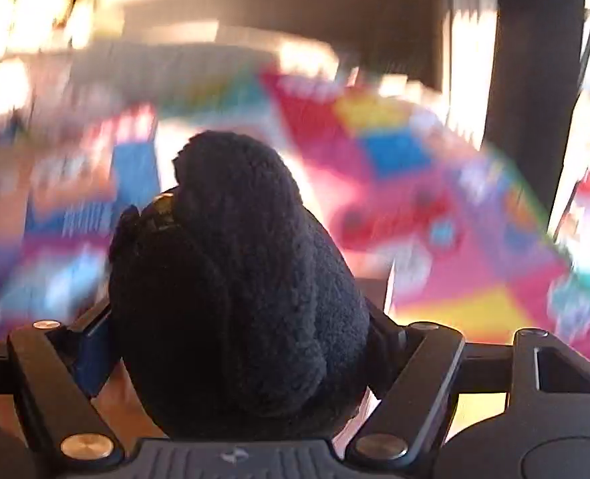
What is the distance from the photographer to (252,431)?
0.347 feet

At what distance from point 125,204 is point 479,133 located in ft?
2.92

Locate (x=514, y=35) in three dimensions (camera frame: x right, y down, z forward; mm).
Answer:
(560, -485, 1078)

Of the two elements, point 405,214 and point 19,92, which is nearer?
point 405,214

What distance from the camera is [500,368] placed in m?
0.09

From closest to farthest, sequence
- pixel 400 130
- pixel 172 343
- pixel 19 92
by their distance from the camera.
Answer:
pixel 172 343 < pixel 400 130 < pixel 19 92

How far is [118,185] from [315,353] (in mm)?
630

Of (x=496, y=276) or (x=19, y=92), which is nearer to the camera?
(x=496, y=276)

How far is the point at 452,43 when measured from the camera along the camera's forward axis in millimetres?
1033

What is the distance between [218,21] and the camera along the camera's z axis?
152.2cm

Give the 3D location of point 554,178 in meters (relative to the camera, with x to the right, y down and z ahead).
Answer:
(0.701, -0.144, 1.203)

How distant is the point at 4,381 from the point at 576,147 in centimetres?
154.9

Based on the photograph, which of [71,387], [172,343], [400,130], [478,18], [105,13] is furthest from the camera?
[105,13]

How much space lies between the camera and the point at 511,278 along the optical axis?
60.5 centimetres

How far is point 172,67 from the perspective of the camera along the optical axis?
4.513 feet

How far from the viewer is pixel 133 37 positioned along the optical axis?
4.612ft

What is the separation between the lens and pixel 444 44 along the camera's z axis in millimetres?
1047

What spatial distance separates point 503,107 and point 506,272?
70.8 cm

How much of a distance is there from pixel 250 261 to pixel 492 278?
578 millimetres

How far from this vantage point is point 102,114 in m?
1.26

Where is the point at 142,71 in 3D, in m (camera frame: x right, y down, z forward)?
(-0.456, -0.506, 1.393)

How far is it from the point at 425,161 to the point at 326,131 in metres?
0.15

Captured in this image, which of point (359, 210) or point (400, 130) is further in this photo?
point (400, 130)
